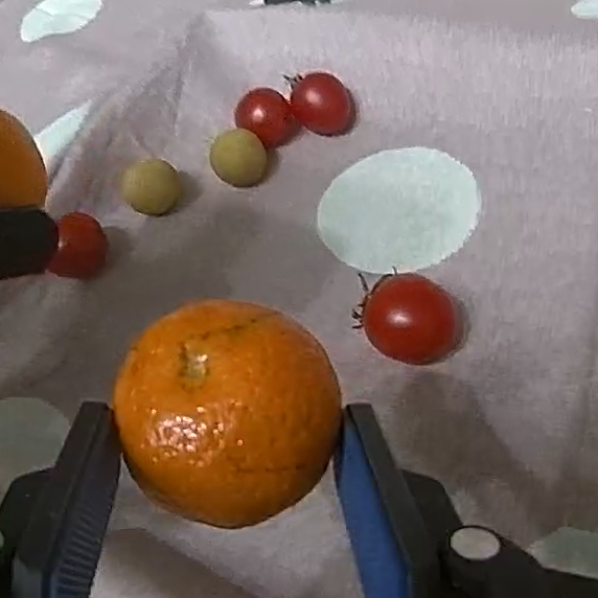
Q: Placing a thin print of this photo face up on a lightbox and looking down, which side would the tomato @ <406, 315> appear on: left or right?
A: right
Q: Which half of the picture (right or left) would you mask so that the tomato @ <406, 315> stays visible?
A: left
